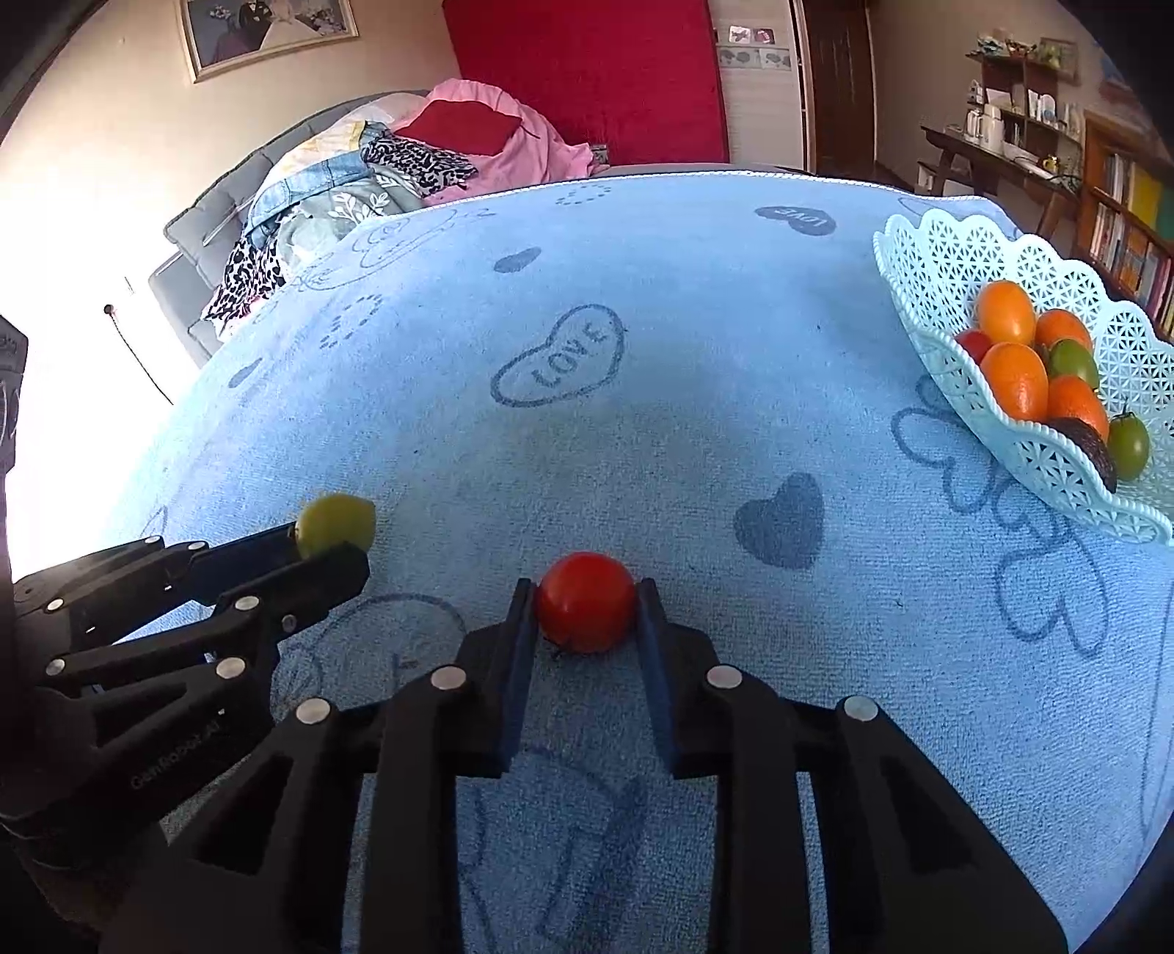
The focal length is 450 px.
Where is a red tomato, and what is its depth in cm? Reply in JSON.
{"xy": [588, 591], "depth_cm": 11.2}
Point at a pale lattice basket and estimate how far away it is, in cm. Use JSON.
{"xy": [935, 266], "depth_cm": 16.0}
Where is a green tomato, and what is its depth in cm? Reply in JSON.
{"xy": [336, 518], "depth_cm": 13.7}
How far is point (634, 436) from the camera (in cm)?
16.9
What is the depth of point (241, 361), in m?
0.299
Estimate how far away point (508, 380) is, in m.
0.204
